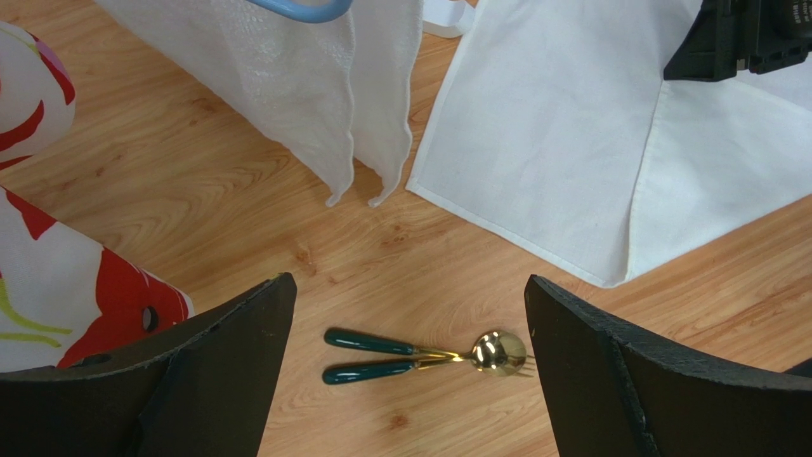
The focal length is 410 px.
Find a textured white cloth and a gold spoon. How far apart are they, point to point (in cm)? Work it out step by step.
Textured white cloth: at (610, 164), depth ≈ 41.7 cm
Gold spoon: at (497, 356), depth ≈ 38.2 cm
Gap across the image ≈ 22.1 cm
Depth gap = 41.7 − 38.2 = 3.5 cm
Distance = √(gap across the image² + depth gap²) = √(22.1² + 3.5²) = 22.4 cm
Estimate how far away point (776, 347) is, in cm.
40.6
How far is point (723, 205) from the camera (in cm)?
42.0
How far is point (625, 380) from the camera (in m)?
0.080
